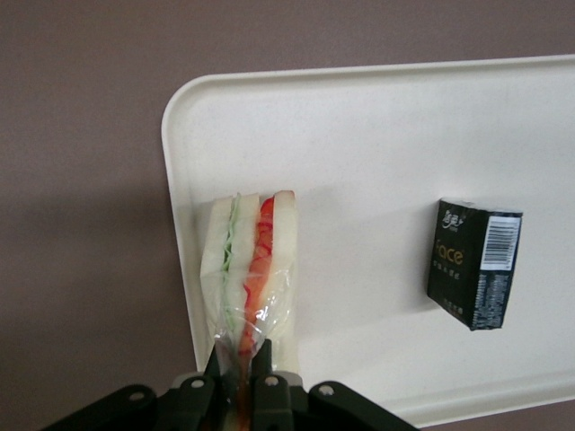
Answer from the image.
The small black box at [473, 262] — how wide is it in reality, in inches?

approx. 2.2 in

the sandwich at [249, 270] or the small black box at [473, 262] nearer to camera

the sandwich

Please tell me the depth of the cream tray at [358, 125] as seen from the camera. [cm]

approx. 23.6 cm

